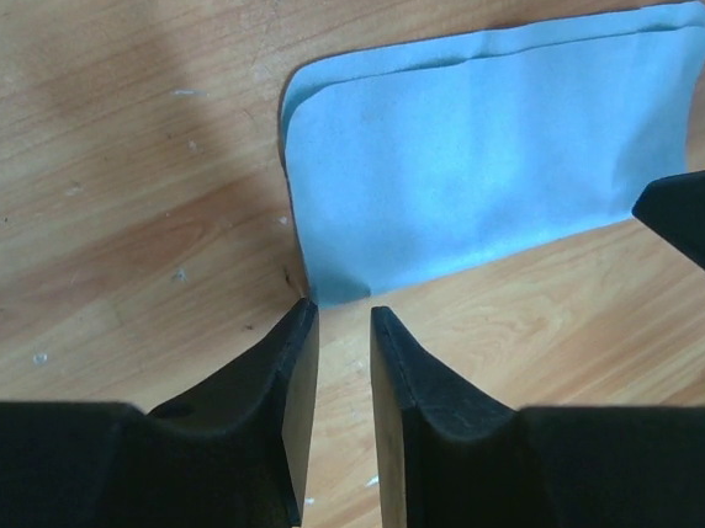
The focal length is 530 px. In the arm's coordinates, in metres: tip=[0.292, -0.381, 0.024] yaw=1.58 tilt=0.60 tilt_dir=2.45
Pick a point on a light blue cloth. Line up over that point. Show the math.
Light blue cloth: pixel (481, 143)
Where the gripper would land: (331, 301)
Offset right in the picture: about 0.044 m
Offset up in the picture: about 0.044 m
Picture right, in the arm's axes = (cos(yaw), sin(yaw)) = (cos(1.58), sin(1.58)) = (-0.009, 1.000)
Picture up, in the arm's axes = (-sin(yaw), cos(yaw)) = (-1.000, -0.009)
Move = offset right * picture right + offset up * picture up = 0.044 * (-0.009, 1.000) + 0.044 * (-1.000, -0.009) = (-0.044, 0.044) m
Goal = tip + move = (0.292, -0.381) + (-0.044, 0.044) = (0.248, -0.337) m
Distance to move = sqrt((-0.044)^2 + 0.044^2) = 0.062 m
Lined up before the move (within 0.02 m)? 0.062 >= 0.02, so no
